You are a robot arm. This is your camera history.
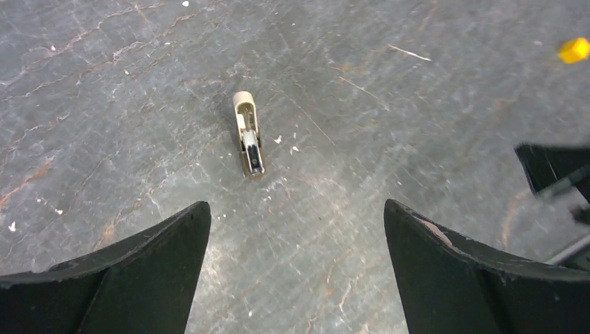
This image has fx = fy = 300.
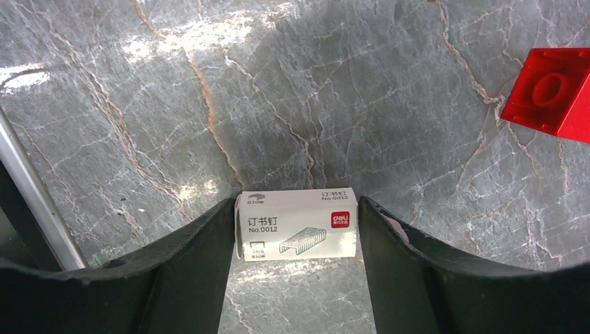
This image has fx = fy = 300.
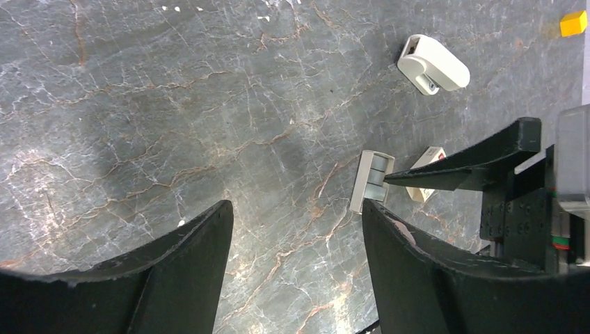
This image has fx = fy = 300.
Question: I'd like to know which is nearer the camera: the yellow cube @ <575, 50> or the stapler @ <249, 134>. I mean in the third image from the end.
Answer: The stapler.

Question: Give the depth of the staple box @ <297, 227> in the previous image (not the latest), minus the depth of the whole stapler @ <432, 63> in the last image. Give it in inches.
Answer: -4.9 in.

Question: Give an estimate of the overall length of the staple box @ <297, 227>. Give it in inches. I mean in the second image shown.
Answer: About 2.2 in.

